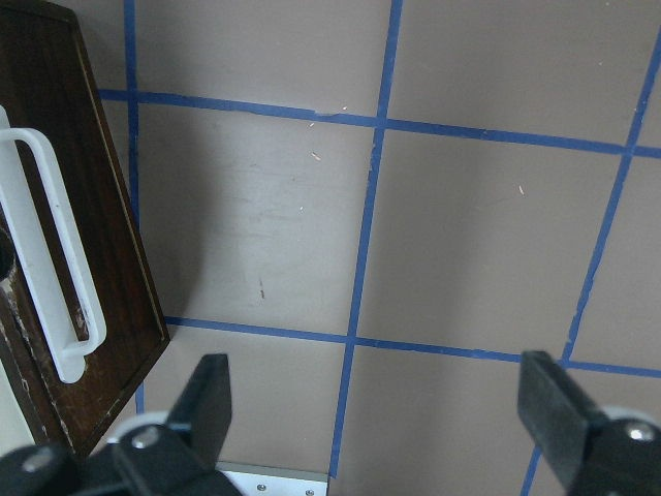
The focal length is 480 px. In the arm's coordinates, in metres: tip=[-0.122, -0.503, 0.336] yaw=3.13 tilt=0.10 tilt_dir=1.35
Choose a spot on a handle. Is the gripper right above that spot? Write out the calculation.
Handle: pixel (67, 350)
Where the gripper would land: (364, 183)
Error right in the picture ≈ -0.217 m
Error up in the picture ≈ -0.089 m
Picture right, in the arm's axes = (cos(yaw), sin(yaw)) = (cos(3.13), sin(3.13)) = (-1.000, 0.012)
Picture up, in the arm's axes = (-sin(yaw), cos(yaw)) = (-0.012, -1.000)
Move = error right × picture right + error up × picture up = -0.217 × (-1.000, 0.012) + (-0.089) × (-0.012, -1.000) = (0.218, 0.086) m
Goal = tip + move = (-0.122, -0.503) + (0.218, 0.086) = (0.096, -0.417) m
Length of the move = √(0.218² + 0.086²) = 0.234 m
Lined up (within 0.02 m)? 0.234 ≥ 0.02, so no
